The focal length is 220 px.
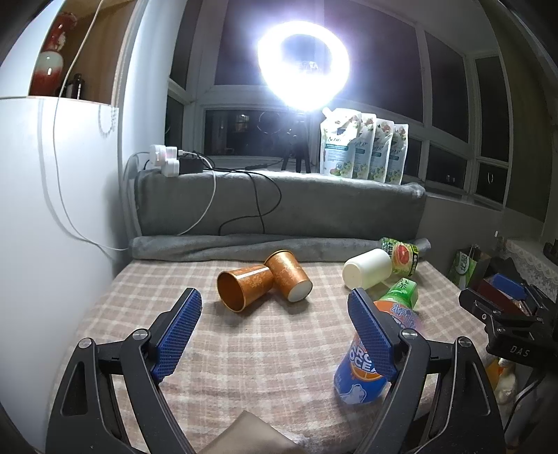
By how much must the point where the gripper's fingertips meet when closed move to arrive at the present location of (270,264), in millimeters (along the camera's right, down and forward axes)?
(-8, 20, 243)

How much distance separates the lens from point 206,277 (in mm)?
398

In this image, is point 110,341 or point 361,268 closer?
point 110,341

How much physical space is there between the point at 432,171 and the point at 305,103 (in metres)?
1.312

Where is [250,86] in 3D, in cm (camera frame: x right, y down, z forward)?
(-12.6, -76.3, 93.7)

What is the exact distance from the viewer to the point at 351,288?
1.243ft

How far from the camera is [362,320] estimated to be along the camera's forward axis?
0.298 feet

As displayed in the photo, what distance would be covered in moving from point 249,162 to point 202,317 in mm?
984

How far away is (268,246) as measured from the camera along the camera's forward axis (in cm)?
46.6

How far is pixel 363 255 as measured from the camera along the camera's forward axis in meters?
0.387

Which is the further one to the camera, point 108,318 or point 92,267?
point 92,267

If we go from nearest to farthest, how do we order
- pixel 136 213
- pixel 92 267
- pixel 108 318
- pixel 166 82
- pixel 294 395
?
pixel 294 395 → pixel 108 318 → pixel 92 267 → pixel 136 213 → pixel 166 82

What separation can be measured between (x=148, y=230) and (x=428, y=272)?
71.2 cm

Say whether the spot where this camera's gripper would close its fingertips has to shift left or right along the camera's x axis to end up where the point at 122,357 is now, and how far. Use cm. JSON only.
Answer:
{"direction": "left", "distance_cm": 5.5}

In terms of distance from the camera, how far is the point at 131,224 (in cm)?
45.5

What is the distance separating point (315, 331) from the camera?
28.9 centimetres

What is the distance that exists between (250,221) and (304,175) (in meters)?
0.160

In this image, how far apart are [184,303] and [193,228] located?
41.3 cm

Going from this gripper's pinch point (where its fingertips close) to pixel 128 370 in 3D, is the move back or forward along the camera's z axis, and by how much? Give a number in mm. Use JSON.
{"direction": "back", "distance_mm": 83}

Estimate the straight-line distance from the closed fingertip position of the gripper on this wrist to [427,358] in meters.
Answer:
0.096

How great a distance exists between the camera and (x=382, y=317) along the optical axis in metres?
0.081

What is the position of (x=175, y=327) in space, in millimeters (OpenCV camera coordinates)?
(-43, 41, 79)

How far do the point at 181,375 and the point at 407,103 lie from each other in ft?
5.457

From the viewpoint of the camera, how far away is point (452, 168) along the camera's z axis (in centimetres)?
122.6

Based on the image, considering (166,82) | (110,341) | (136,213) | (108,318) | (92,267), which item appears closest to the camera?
(110,341)

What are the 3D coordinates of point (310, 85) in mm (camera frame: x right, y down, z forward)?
(94, -388, 465)
